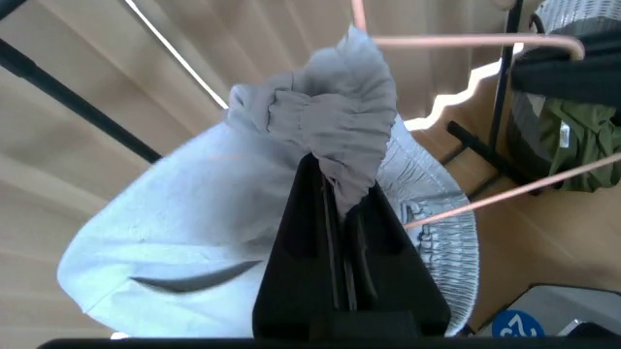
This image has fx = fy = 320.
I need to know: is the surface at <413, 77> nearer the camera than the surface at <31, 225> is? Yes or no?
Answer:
No
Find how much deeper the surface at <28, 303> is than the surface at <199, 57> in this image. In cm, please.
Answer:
26.5 cm
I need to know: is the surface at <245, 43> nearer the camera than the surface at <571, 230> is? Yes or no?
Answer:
Yes
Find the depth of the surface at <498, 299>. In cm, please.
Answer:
94.2 cm
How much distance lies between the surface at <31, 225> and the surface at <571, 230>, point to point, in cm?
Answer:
146.4 cm
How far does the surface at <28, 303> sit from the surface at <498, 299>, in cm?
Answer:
138.1 cm
